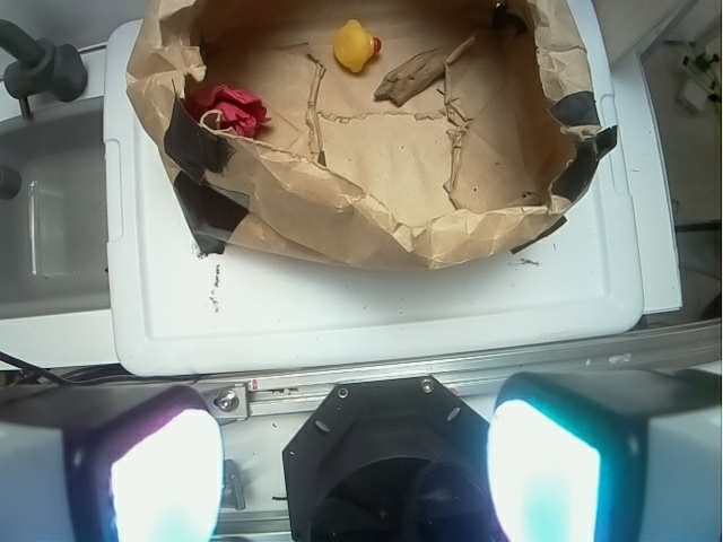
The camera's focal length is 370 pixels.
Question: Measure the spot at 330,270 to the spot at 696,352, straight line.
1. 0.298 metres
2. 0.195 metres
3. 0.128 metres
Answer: 1

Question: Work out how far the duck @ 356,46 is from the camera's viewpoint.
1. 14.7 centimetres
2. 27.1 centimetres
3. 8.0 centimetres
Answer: 2

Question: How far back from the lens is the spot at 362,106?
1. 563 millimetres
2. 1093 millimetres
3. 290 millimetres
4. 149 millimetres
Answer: 3

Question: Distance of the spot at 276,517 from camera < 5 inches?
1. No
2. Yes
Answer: 1

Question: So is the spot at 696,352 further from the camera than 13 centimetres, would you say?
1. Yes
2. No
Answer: 1

